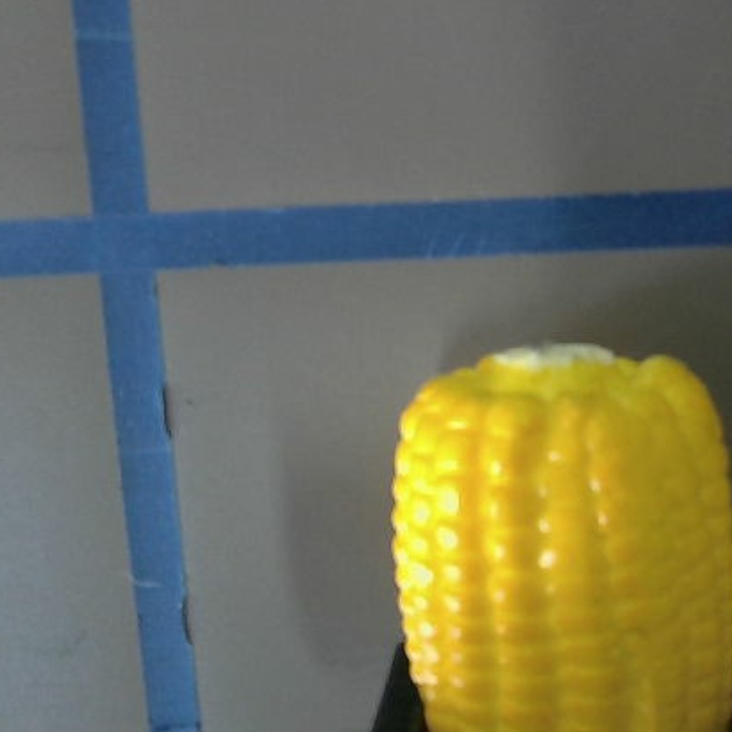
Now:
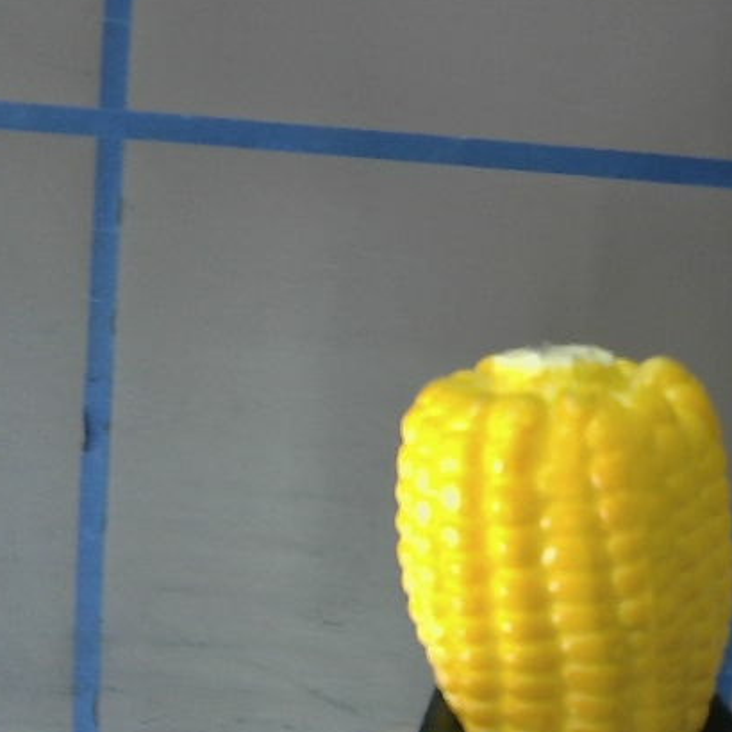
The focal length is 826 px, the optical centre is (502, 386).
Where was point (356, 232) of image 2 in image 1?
hidden
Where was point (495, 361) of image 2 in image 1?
moved
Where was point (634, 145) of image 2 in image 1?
out of view
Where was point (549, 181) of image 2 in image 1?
out of view
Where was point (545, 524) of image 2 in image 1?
moved
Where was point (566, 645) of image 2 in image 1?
moved
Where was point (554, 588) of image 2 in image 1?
moved
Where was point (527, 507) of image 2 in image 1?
moved
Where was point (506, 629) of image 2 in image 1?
moved
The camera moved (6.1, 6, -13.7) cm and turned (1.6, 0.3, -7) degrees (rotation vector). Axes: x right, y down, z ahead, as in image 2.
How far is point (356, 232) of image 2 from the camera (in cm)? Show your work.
Same point in image 1: hidden, so can't triangulate
Depth by eye ≈ 28.4 cm
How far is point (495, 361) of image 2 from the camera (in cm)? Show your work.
Same point in image 1: it moved, so can't triangulate
Depth by eye ≈ 12.1 cm
